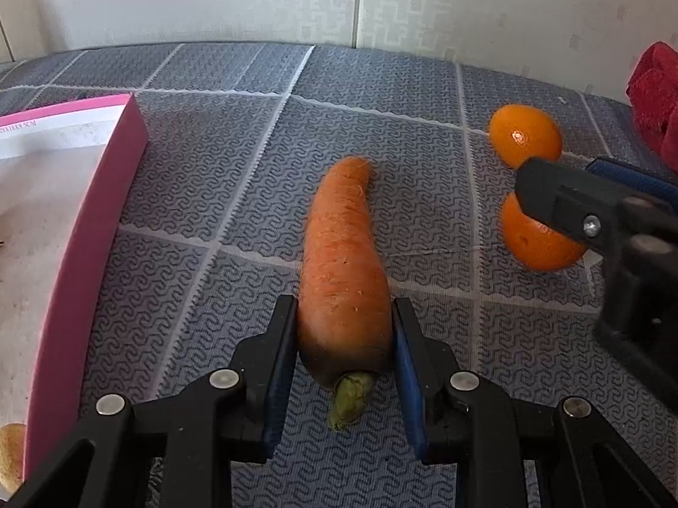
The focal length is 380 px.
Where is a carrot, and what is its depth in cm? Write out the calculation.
Location: (344, 265)
Endpoints: (299, 295), (389, 290)
Size in the image = sqrt((389 - 299)**2 + (295 - 290)**2) = 90 px
Physical size ~ 2.7 cm
Distance = focal length * physical size / size in the image = 380 * 2.7 / 90 = 11.4 cm
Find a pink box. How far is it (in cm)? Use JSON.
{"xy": [92, 234], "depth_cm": 12.4}
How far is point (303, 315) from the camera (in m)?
0.107
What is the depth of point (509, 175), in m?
0.182
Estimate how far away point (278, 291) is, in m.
0.136
